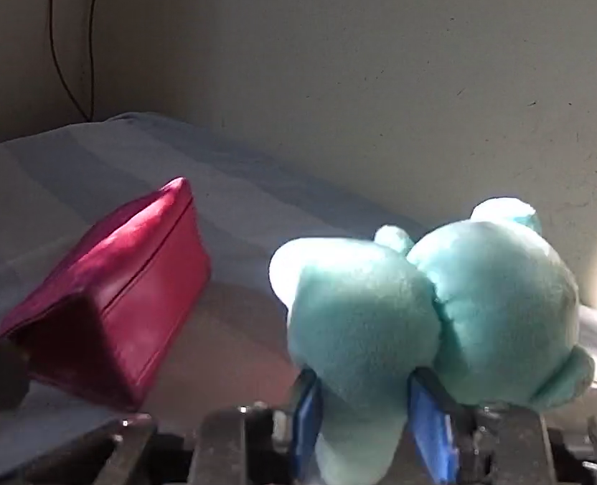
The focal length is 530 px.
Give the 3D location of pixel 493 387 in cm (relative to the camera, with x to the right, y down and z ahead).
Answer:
(5.3, 4.0, 13.6)

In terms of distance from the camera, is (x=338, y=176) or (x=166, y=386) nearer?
(x=166, y=386)

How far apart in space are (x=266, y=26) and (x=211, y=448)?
0.382m

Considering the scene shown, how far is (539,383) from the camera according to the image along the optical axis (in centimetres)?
13.8

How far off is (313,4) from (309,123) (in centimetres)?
9.2

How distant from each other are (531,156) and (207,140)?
0.265 meters

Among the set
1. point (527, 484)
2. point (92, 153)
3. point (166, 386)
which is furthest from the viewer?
point (92, 153)

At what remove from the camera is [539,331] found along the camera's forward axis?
0.137m

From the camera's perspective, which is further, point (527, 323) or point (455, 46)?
point (455, 46)

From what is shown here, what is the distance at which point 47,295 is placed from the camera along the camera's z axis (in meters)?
0.184

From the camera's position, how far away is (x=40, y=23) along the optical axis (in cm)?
52.8

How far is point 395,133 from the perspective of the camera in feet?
1.185

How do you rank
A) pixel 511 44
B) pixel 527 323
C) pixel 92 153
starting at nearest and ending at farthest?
pixel 527 323, pixel 511 44, pixel 92 153

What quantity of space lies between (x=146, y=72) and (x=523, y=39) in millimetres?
373

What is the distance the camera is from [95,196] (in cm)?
33.5

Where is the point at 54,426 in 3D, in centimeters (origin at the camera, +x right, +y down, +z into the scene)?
(-9.2, 6.6, 17.4)

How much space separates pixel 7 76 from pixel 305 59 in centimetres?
37.0

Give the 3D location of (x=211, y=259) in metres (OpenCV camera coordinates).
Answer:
(-0.048, 0.009, 0.289)

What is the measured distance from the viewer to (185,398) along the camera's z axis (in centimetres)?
19.7

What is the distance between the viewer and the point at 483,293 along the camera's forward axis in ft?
0.451

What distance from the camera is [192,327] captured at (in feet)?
0.776

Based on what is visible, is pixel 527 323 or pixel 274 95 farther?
pixel 274 95

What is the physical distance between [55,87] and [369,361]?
0.579 meters
